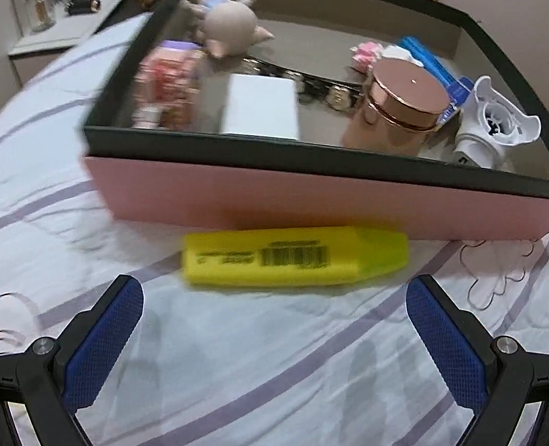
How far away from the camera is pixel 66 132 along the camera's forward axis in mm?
161

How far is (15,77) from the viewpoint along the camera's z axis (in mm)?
683

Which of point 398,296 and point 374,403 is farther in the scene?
point 398,296

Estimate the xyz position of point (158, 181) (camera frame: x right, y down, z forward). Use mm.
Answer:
(-46, -16, 119)

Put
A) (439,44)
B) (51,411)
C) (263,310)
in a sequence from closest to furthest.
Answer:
(51,411), (263,310), (439,44)

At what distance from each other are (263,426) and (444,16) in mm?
372

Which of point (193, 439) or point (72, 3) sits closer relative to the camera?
point (193, 439)

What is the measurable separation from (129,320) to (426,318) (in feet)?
0.33

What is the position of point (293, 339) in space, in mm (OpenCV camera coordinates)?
(8, 50, 130)

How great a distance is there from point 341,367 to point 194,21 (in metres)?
0.26

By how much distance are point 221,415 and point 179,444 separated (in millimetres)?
22

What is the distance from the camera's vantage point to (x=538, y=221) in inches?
6.01

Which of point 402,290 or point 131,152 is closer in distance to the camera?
point 131,152

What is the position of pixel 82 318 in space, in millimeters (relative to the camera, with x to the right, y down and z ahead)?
(-58, 31, 81)

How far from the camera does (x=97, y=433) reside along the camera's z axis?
0.09 metres

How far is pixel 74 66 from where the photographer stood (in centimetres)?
19.4

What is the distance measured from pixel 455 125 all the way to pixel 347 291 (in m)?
0.17

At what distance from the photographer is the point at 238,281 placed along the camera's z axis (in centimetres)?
13.2

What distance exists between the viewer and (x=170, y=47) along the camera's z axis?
0.13 meters

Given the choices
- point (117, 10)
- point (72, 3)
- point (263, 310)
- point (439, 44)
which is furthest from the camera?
point (117, 10)

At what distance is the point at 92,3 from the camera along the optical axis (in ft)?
2.29

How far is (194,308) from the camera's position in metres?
0.13
